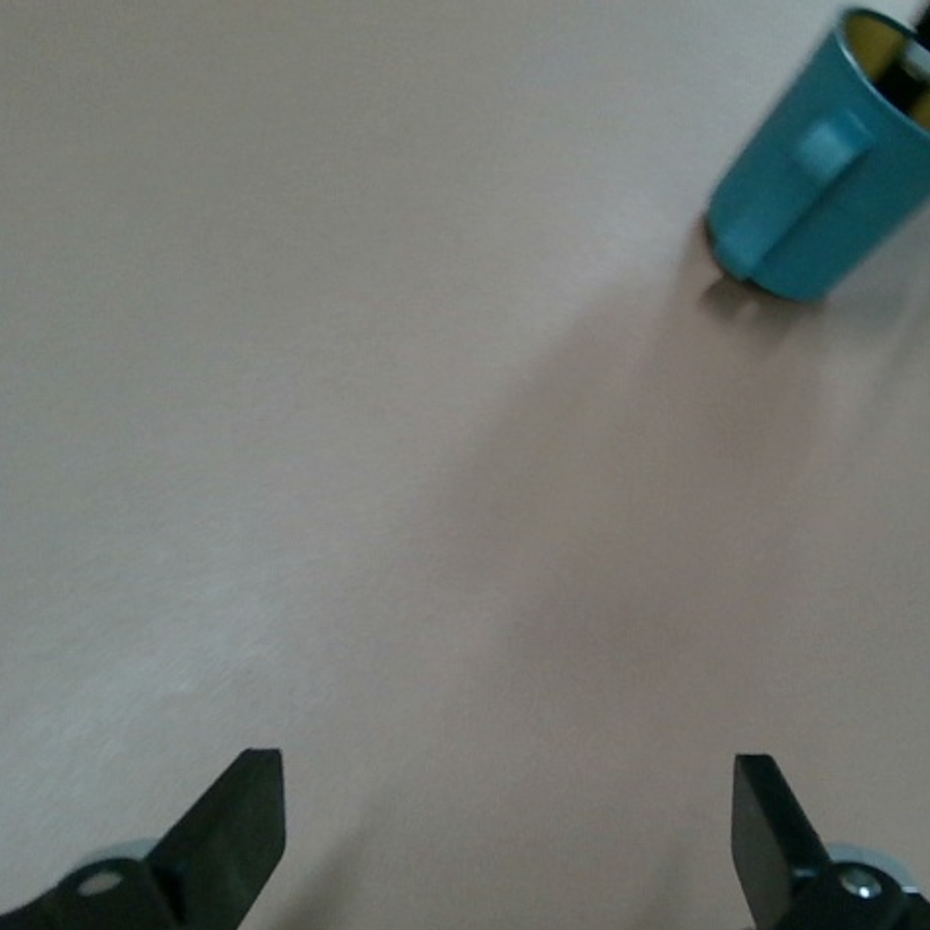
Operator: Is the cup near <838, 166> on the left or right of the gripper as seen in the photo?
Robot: Right!
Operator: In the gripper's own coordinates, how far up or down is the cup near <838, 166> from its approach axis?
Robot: 17.1 cm up.
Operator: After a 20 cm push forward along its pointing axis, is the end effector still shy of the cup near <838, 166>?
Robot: No.
